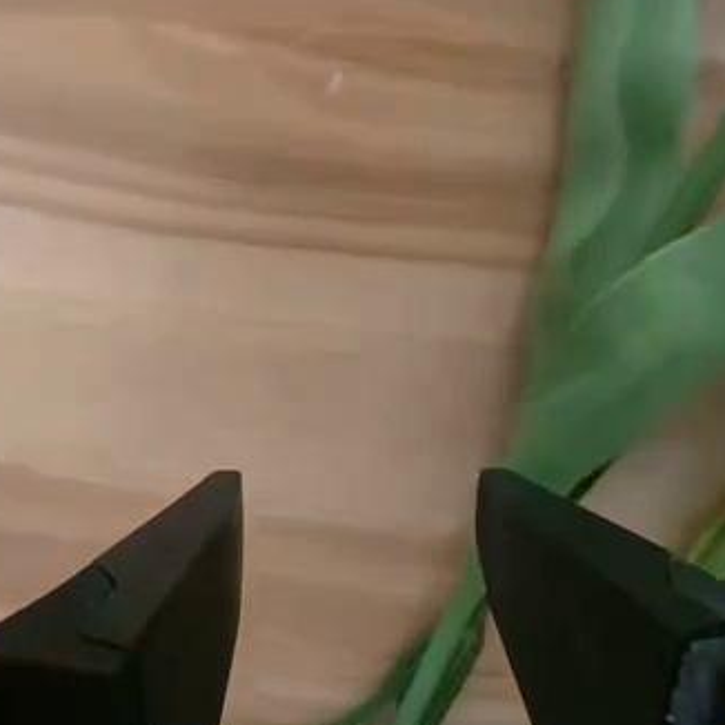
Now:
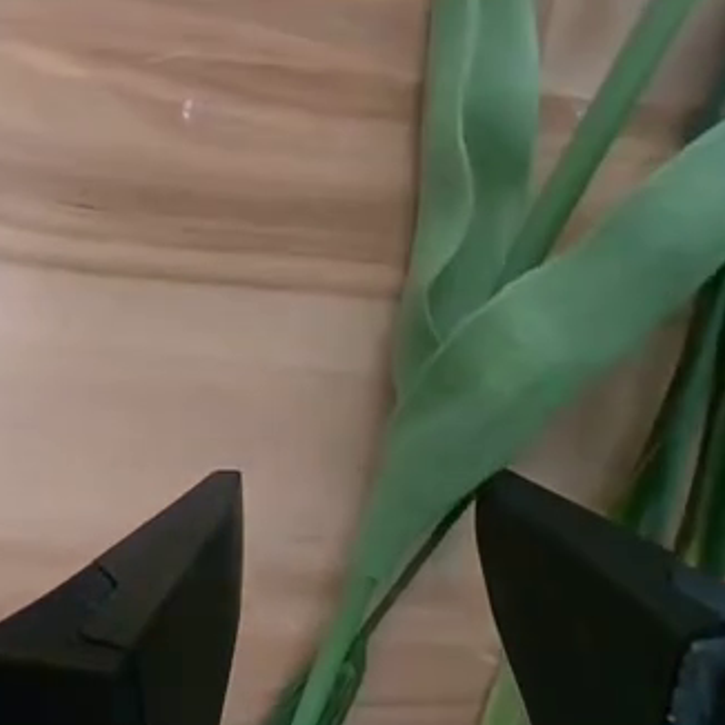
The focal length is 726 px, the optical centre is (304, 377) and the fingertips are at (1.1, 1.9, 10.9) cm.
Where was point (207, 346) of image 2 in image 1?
[340, 314]
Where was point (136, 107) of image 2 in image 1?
[284, 83]
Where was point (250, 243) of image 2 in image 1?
[388, 214]
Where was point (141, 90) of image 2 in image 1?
[290, 65]
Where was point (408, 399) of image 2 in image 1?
[542, 368]
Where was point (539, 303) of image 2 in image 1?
[687, 271]
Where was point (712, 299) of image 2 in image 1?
out of view
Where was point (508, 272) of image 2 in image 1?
[654, 240]
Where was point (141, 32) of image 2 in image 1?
[294, 10]
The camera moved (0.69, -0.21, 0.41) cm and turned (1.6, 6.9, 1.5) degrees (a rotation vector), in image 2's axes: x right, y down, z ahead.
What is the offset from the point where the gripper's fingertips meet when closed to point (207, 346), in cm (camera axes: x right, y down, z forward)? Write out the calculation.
In image 1: (340, 314)
Lens distortion: small
Without the rotation = (340, 314) rotated by (-1.6, -6.9, -1.5) degrees = (251, 335)
Parallax in x = 251 - 207 = 44 px
Pixels from centre = 251 - 304 = -53 px
Depth = (focal length × move right - pixels from centre × move ahead) / parallax = (726 × 0.69 - (-53) × 0.41) / 44 = (500.94 - (-21.73)) / 44 = 522.67 / 44 = 11.9 cm
Right of the camera = (x - centre x) × depth / focal length = (207 - 304) × 11.9 / 726 = -1.6 cm
Down from the camera = (y - centre y) × depth / focal length = (346 - 377) × 11.9 / 726 = -0.5 cm
From the fingertips = (right, down, depth) - fingertips = (-1.6, -0.5, 11.9) - (1.1, 1.9, 10.9) = (-2.7, -2.4, 1.0) cm
Between the fingers? no
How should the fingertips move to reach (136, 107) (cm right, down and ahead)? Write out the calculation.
In image 1: (284, 83)
Lens distortion: small
Without the rotation = (284, 83) rotated by (-1.6, -6.9, -1.5) degrees = (189, 105)
Parallax in x = 189 - 136 = 53 px
Pixels from centre = 189 - 304 = -115 px
Depth = (focal length × move right - pixels from centre × move ahead) / parallax = (726 × 0.69 - (-115) × 0.41) / 53 = (500.94 - (-47.15)) / 53 = 548.09 / 53 = 10.3 cm
Right of the camera = (x - centre x) × depth / focal length = (136 - 304) × 10.3 / 726 = -2.4 cm
Down from the camera = (y - centre y) × depth / focal length = (107 - 377) × 10.3 / 726 = -3.8 cm
From the fingertips = (right, down, depth) - fingertips = (-2.4, -3.8, 10.3) - (1.1, 1.9, 10.9) = (-3.5, -5.7, -0.6) cm
Between the fingers? no
